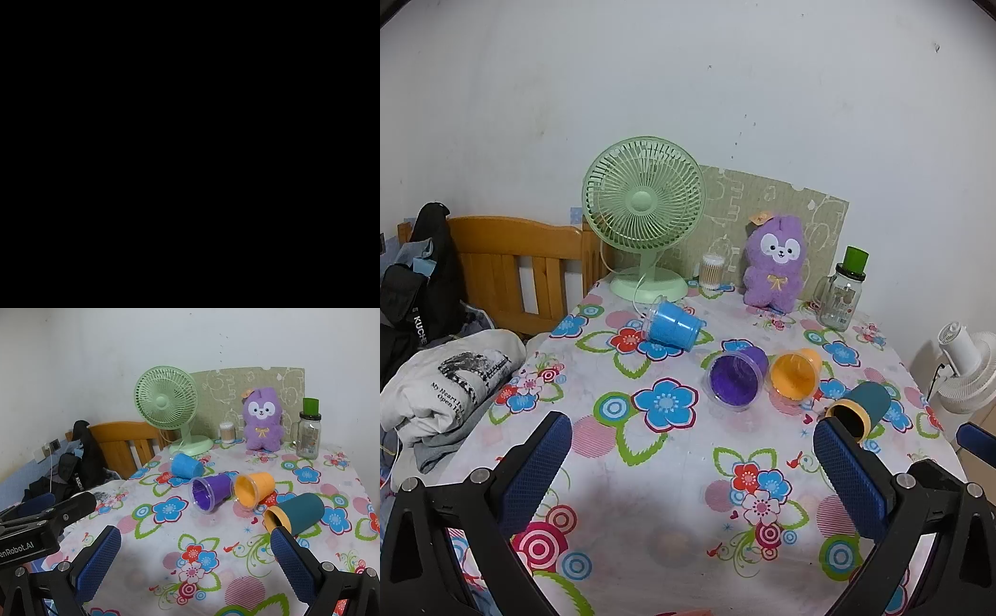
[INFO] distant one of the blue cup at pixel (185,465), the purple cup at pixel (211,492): the blue cup
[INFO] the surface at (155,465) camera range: 63 cm
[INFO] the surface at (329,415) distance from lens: 50 cm
